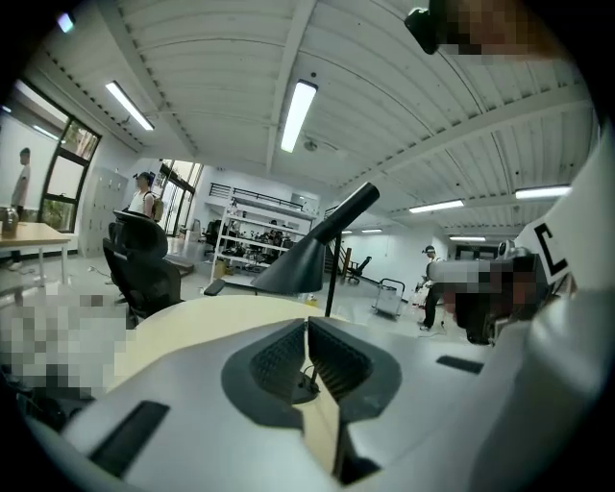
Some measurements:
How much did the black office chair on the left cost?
Can't tell from the photo.

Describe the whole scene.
A gripper with dark, textured jaws is in the foreground, facing a pale round table in a large white room. There are office chairs, metal shelves and a cart around the room, with a few people standing in the background. Long lights are fixed to the ceiling, and windows line the left side.

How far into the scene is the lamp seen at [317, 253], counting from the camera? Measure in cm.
roughly 30 cm

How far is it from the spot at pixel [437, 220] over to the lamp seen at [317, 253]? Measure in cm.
roughly 579 cm

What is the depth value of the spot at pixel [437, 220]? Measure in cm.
roughly 393 cm

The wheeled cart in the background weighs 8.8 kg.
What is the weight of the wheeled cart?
8.8 kg.

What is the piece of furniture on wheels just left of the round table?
A black office chair.

